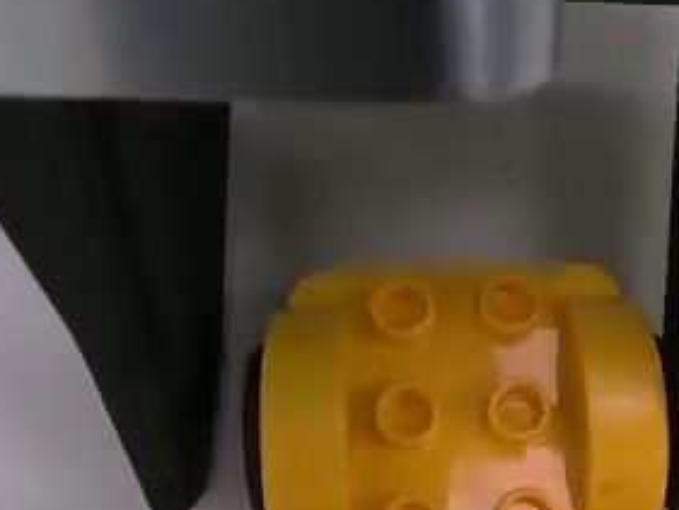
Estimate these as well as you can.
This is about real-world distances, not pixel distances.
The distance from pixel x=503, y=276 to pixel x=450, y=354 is 0.015 metres.
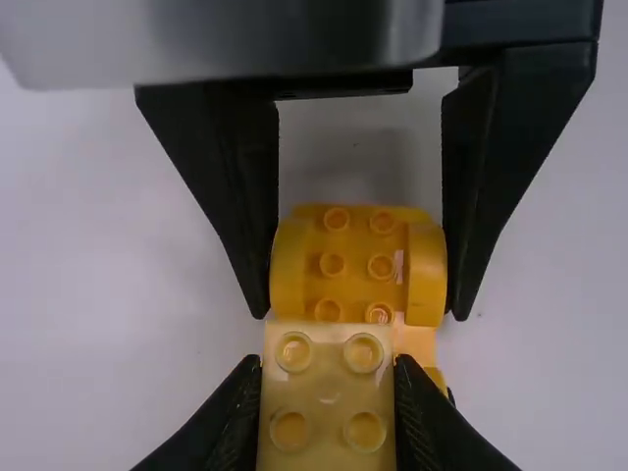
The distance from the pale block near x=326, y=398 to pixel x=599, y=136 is 0.159 metres.
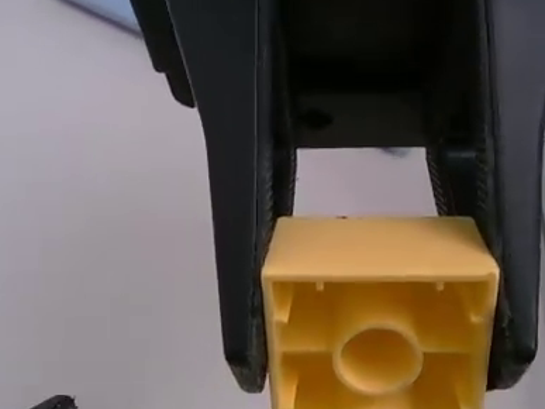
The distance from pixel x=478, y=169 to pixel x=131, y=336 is 0.288 metres.
